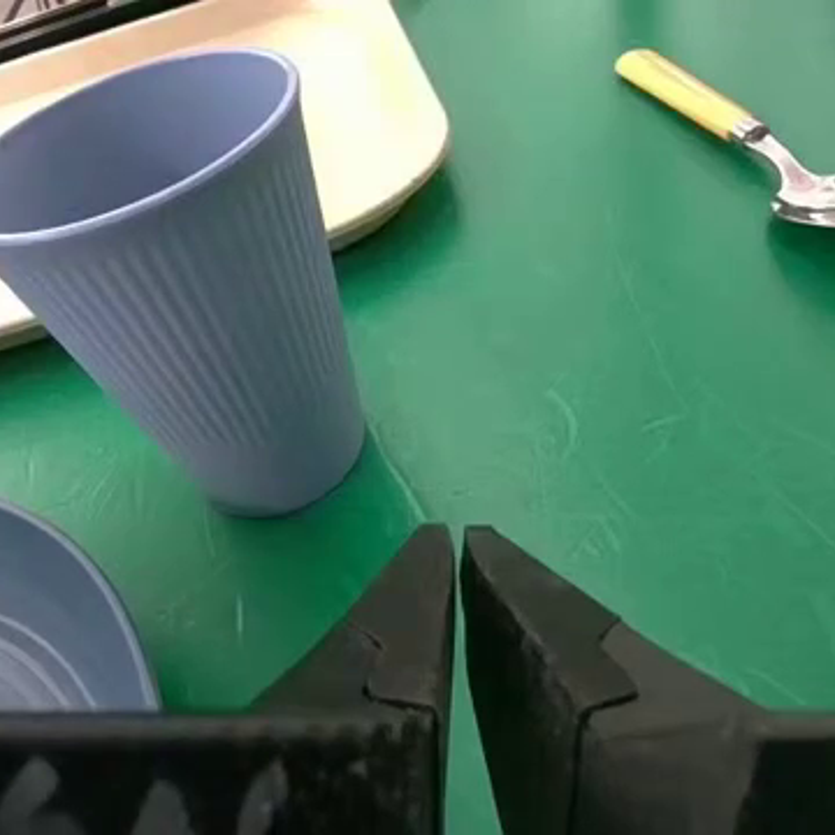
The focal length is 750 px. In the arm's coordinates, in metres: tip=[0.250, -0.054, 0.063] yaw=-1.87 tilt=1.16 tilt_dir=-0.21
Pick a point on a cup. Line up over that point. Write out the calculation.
Cup: at (135, 207)
Spot straight below the gripper: (511, 753)
Gap right in the picture ≈ -0.049 m
Gap up in the picture ≈ 0.061 m
Picture right, in the arm's axes = (cos(yaw), sin(yaw)) = (cos(-1.87), sin(-1.87)) = (-0.295, -0.956)
Picture up, in the arm's axes = (-sin(yaw), cos(yaw)) = (0.956, -0.295)
Move = gap right * picture right + gap up * picture up = -0.049 * (-0.295, -0.956) + 0.061 * (0.956, -0.295) = (0.073, 0.029) m
New position = tip + move = (0.250, -0.054) + (0.073, 0.029) = (0.323, -0.025) m
Distance to move = sqrt(0.073^2 + 0.029^2) = 0.079 m
Lined up before the move (within 0.02 m)? 0.079 >= 0.02, so no
